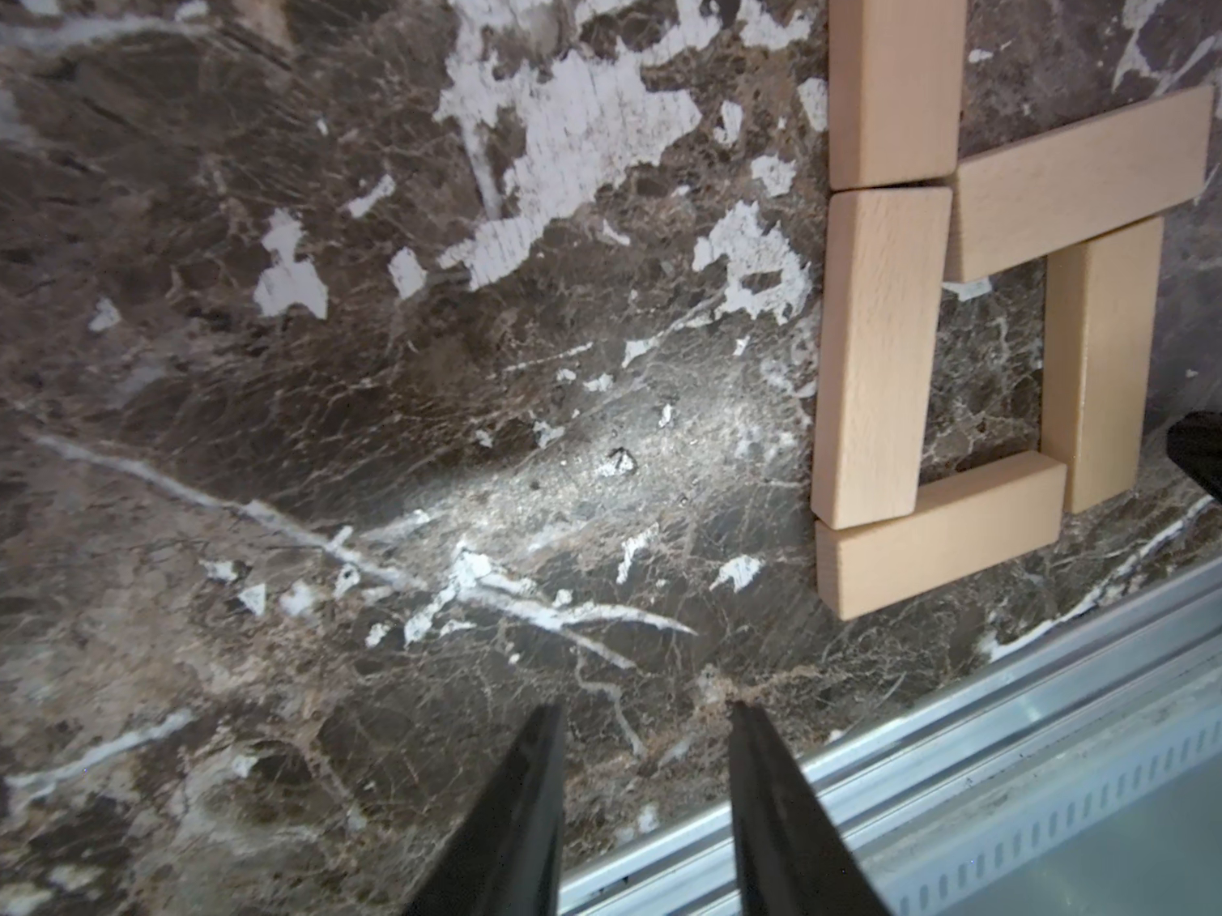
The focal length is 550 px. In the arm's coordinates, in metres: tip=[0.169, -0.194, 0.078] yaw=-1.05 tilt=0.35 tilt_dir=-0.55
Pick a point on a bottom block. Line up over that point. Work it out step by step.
Bottom block: pixel (987, 513)
Where the gripper would land: (578, 545)
Error right in the image ~ 0.136 m
Error up in the image ~ -0.003 m
Image right, in the arm's axes = (cos(yaw), sin(yaw)) = (cos(-1.05), sin(-1.05)) = (0.498, -0.867)
Image up, in the arm's axes = (-sin(yaw), cos(yaw)) = (0.867, 0.498)
Move = error right * image right + error up * image up = 0.136 * (0.498, -0.867) + (-0.003) * (0.867, 0.498) = (0.065, -0.119) m
New position = tip + move = (0.169, -0.194) + (0.065, -0.119) = (0.234, -0.313) m
Length of the move = sqrt(0.065**2 + (-0.119)**2) = 0.136 m
Lined up before the move (within 0.02 m)? 0.136 >= 0.02, so no
